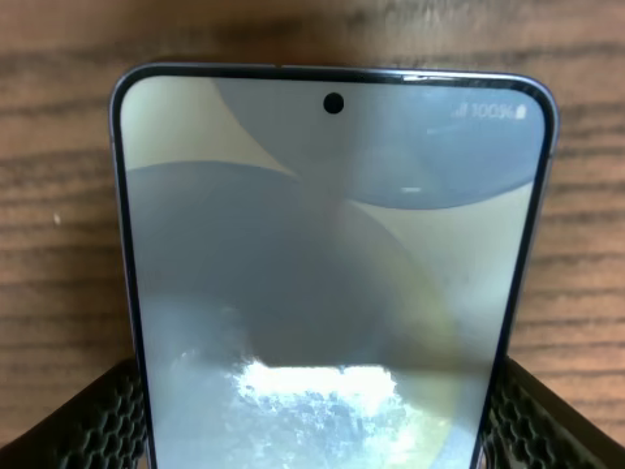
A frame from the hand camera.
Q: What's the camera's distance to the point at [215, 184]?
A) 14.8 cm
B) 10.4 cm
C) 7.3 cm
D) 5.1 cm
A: C) 7.3 cm
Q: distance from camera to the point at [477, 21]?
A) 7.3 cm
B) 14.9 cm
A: A) 7.3 cm
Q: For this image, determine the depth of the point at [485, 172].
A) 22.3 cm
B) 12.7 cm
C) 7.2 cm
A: C) 7.2 cm
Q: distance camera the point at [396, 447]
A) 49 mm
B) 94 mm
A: B) 94 mm
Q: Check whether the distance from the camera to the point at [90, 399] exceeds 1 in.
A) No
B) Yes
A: B) Yes
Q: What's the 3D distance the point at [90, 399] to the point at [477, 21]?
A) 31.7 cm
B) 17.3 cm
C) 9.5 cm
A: C) 9.5 cm
